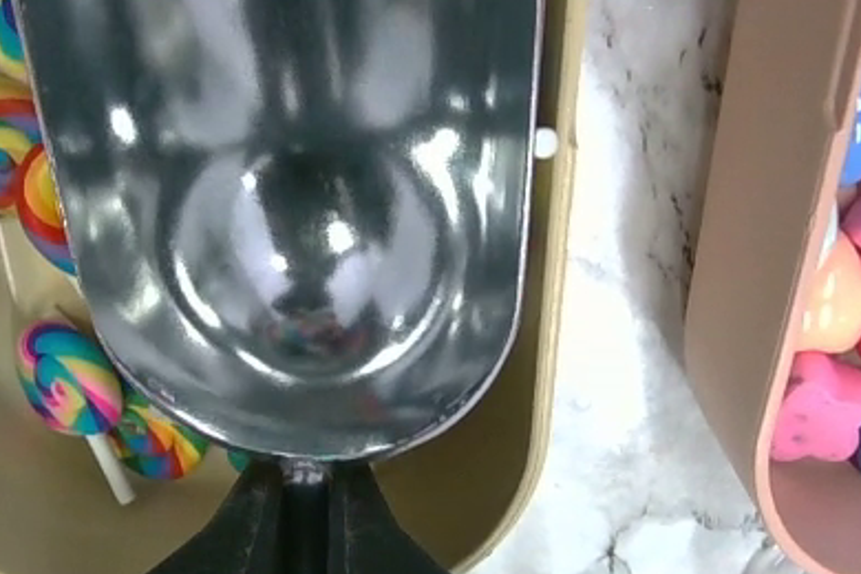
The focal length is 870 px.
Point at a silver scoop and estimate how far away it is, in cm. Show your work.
Location: (285, 107)
Opposite edges: (56, 167), (528, 173)
Apparent span = √((528 − 56)² + (173 − 167)²) = 472 px
Physical span ≈ 6.1 cm
Distance = focal length × physical span ÷ apparent span = 870 × 6.1 ÷ 472 = 11.2 cm
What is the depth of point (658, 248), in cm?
16.0
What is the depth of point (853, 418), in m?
0.155
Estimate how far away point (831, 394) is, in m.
0.153
